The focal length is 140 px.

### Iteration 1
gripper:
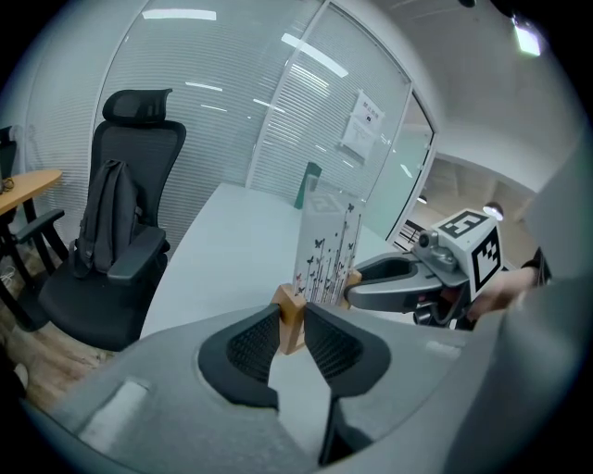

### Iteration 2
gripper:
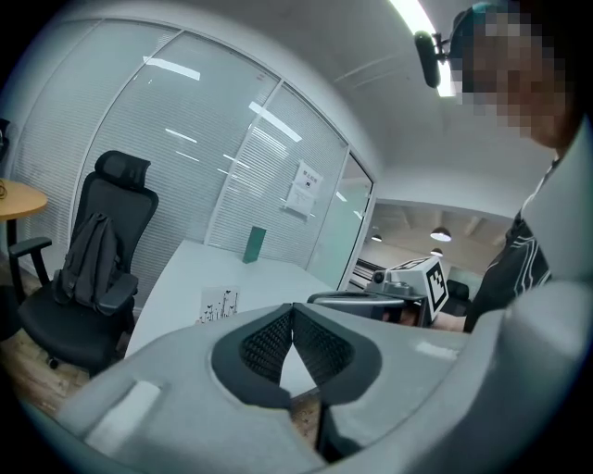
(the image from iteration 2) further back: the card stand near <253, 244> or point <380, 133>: point <380, 133>
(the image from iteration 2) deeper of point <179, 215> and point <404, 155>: point <404, 155>
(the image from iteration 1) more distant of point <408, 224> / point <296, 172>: point <408, 224>
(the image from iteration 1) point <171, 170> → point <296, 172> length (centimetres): 77.0
